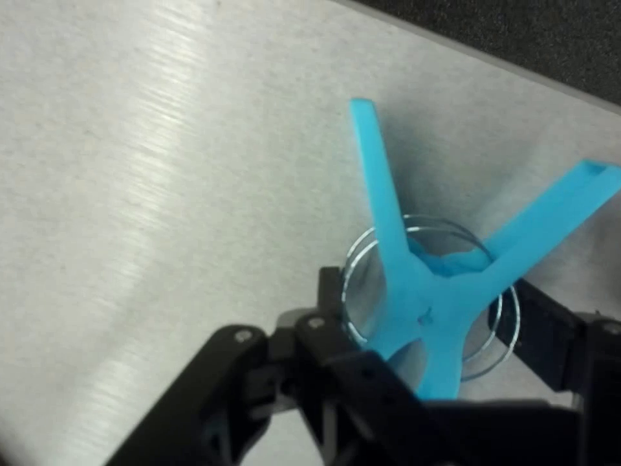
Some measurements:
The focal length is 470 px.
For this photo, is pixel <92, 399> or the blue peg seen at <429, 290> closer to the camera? The blue peg seen at <429, 290>, it seems.
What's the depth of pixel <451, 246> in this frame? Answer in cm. 16.8 centimeters or so.
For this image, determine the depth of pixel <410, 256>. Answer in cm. Maybe 13.9 centimeters.
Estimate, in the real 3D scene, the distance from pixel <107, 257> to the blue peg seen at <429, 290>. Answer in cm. About 13.3 centimeters apart.
